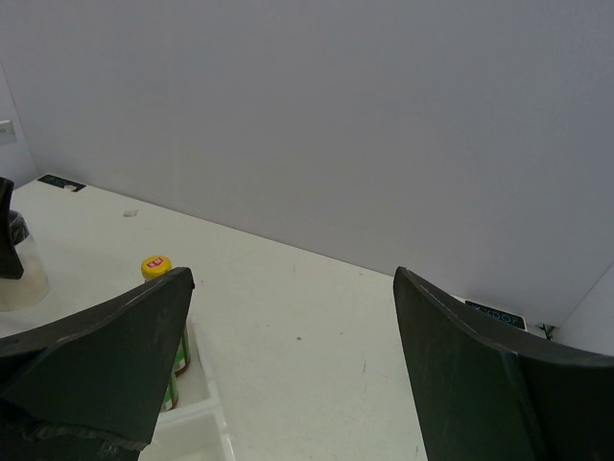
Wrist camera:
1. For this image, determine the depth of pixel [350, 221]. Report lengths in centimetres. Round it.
72 centimetres
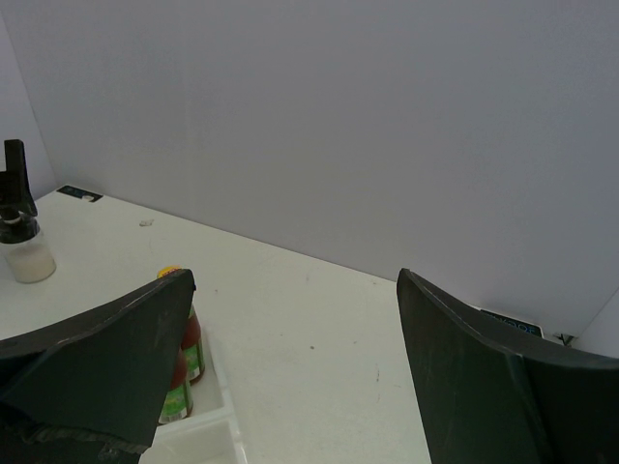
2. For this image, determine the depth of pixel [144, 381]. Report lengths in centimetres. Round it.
11 centimetres
